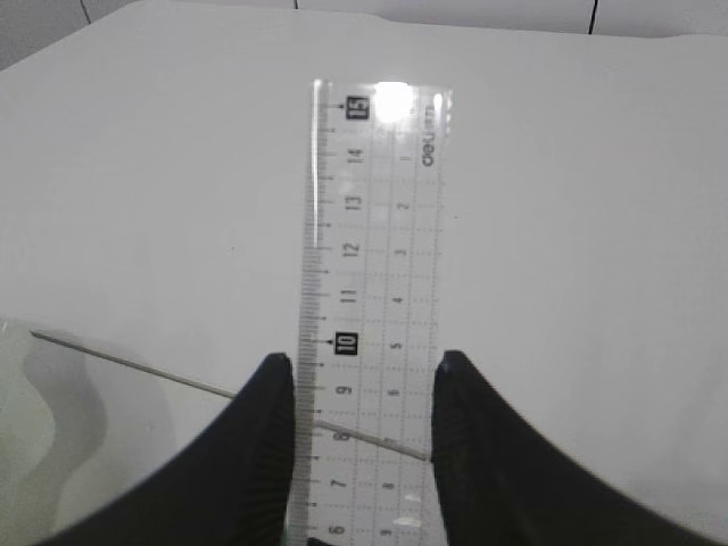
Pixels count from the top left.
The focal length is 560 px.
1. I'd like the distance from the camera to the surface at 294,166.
0.511 m
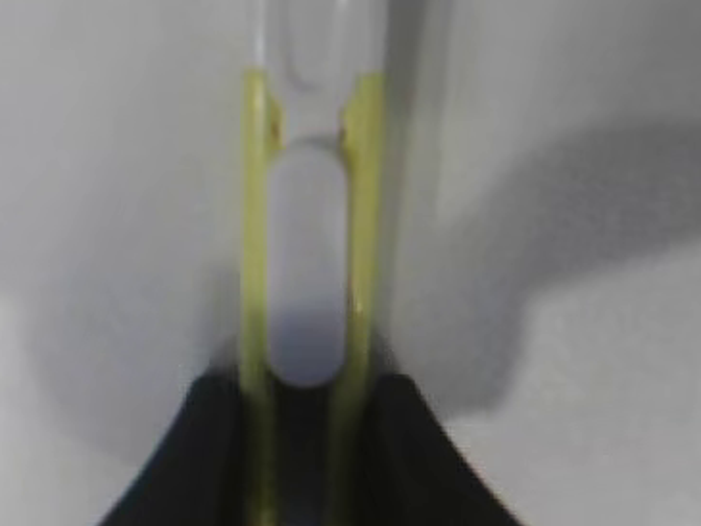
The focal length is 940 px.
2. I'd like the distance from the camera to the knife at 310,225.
0.101 m
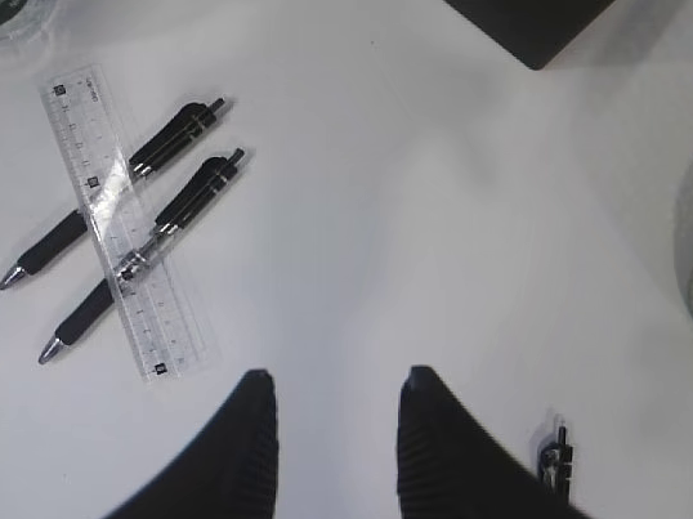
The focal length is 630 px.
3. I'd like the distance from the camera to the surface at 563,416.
0.335 m
